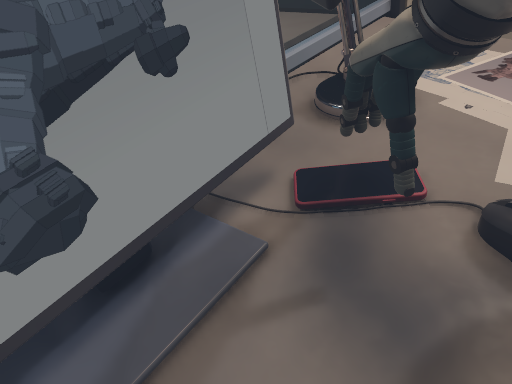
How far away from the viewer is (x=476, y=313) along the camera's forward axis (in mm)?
311

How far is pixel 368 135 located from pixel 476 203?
0.18 meters

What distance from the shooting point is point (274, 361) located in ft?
1.00

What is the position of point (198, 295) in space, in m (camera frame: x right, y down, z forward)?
(-0.053, 0.095, 0.356)

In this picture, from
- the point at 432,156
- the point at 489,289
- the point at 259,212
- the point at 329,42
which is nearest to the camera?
the point at 489,289

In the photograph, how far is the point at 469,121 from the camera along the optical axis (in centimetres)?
53.9

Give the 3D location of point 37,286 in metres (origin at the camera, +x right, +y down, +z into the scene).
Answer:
(-0.148, 0.064, 0.261)

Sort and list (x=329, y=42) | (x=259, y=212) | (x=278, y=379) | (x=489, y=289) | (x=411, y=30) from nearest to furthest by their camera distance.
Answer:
(x=411, y=30)
(x=278, y=379)
(x=489, y=289)
(x=259, y=212)
(x=329, y=42)

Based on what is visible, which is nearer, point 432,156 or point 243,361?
point 243,361

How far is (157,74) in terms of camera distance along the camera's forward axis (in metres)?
0.29

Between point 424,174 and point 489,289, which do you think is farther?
point 424,174

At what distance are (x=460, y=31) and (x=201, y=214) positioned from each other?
0.31 metres

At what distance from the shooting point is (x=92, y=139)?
0.27 metres

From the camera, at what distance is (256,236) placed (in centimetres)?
41.9

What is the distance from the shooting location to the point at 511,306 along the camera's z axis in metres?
0.31

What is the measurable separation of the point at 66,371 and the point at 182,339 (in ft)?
0.31

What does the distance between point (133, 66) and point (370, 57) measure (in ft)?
0.59

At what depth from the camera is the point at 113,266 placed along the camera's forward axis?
30.6cm

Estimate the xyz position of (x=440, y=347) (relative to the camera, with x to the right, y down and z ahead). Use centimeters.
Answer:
(14.0, 11.8, 29.3)

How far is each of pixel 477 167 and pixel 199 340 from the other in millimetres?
370

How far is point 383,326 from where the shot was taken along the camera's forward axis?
1.029 ft

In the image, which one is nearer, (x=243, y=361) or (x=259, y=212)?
(x=243, y=361)

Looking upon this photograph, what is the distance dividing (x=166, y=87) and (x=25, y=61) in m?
0.10
